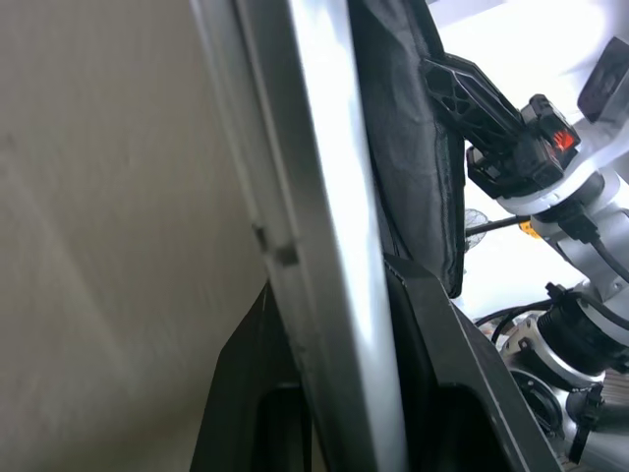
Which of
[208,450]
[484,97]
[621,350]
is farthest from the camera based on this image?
[621,350]

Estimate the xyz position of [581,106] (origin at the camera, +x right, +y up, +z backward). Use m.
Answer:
(0.164, 0.079, -0.233)

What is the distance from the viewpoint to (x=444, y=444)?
0.060 meters

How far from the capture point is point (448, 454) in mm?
60

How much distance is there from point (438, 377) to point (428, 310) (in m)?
0.012

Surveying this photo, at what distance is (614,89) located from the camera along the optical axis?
210mm

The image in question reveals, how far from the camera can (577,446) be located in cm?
31.6

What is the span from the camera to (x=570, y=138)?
0.708 ft

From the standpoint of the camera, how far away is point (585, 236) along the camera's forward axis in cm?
25.5

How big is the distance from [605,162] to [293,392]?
24.7 cm

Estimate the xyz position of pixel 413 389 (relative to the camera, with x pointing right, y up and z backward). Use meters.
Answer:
(0.016, -0.024, -0.061)

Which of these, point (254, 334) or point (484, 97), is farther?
point (484, 97)

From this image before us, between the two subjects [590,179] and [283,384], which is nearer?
[283,384]

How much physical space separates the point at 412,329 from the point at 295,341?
20mm

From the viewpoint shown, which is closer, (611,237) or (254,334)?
(254,334)

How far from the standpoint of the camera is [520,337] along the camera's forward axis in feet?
1.084

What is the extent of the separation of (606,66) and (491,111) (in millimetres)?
82

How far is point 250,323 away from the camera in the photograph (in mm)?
70

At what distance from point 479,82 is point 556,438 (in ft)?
0.960

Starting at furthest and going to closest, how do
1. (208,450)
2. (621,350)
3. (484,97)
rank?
(621,350), (484,97), (208,450)

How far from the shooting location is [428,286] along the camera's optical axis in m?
0.070

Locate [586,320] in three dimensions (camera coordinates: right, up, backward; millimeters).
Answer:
(208, -64, -291)

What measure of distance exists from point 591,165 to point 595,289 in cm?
11.4
